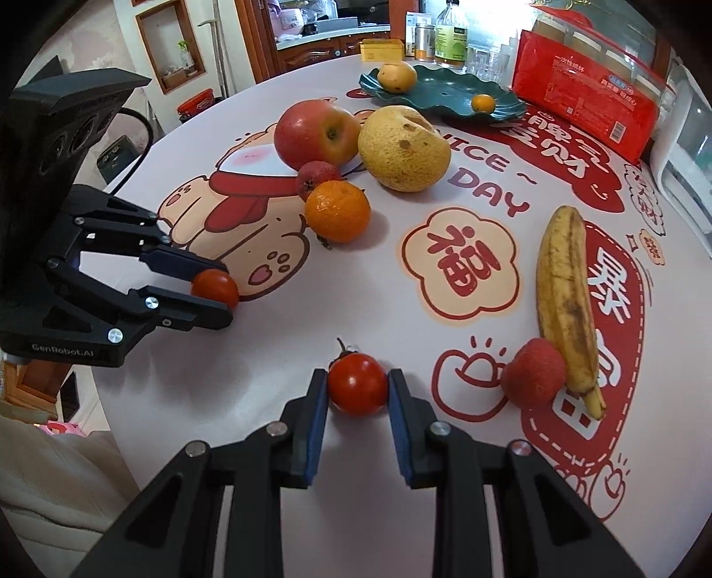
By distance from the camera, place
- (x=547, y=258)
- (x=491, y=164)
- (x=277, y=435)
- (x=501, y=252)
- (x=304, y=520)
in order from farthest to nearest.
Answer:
(x=491, y=164)
(x=501, y=252)
(x=547, y=258)
(x=304, y=520)
(x=277, y=435)

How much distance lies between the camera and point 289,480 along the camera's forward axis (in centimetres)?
6.4

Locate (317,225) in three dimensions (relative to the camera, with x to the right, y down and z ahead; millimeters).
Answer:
(-23, -48, 154)

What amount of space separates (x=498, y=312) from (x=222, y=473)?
0.153 metres

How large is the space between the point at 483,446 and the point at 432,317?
8.4 cm

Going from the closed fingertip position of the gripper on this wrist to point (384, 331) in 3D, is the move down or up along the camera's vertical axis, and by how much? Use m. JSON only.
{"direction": "up", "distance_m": 0.023}

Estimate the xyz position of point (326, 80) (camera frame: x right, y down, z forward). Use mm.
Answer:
(-55, -411, 367)

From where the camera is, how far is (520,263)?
157mm

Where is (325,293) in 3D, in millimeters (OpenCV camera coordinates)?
(-19, -7, 157)

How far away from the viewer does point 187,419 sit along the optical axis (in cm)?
12.7

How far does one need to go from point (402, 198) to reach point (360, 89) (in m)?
0.291

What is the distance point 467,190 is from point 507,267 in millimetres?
78

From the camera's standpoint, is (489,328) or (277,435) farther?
(489,328)

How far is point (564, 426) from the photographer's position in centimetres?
10.8

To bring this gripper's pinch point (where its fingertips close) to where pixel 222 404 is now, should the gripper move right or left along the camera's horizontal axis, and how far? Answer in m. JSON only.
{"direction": "left", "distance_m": 0.075}

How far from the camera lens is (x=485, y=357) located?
0.132 m

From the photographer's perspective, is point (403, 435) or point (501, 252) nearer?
point (403, 435)

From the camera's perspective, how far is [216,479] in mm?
60

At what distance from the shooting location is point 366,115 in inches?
10.54

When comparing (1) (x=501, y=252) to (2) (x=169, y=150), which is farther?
(2) (x=169, y=150)

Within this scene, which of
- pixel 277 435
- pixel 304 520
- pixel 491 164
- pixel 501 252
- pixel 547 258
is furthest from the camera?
pixel 491 164

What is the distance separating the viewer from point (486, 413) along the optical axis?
0.390ft

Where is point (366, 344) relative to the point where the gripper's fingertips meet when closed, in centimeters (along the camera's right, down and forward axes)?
(0.4, -1.6, 1.2)

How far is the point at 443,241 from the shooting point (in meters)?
0.169

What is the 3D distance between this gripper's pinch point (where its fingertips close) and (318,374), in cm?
2.4

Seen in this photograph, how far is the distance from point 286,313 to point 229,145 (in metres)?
0.257

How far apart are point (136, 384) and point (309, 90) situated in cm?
47.0
